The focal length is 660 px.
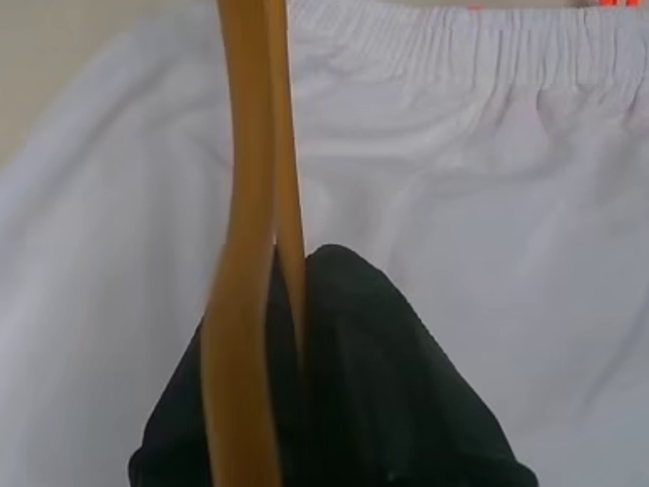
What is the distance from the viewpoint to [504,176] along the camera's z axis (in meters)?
0.255

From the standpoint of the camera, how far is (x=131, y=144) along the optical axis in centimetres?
26.3

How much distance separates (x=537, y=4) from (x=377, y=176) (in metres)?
0.107

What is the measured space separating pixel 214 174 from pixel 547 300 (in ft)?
0.426

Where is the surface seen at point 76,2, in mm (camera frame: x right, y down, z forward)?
(-121, -118, 303)

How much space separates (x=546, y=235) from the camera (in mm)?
247

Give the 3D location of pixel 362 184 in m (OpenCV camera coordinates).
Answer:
(0.014, -0.022, 0.253)

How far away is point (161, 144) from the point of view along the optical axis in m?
0.261

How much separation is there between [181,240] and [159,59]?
87mm

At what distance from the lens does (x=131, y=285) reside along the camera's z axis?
0.245 metres

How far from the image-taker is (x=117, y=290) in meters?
0.245

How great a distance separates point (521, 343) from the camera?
9.22 inches

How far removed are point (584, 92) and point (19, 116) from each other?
238mm

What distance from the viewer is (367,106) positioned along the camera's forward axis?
0.263 metres

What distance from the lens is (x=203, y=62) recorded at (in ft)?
0.910

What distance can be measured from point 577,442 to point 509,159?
0.102 meters

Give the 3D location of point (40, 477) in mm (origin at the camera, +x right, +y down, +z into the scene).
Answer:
(-101, 84, 225)

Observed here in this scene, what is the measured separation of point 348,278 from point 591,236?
192 millimetres
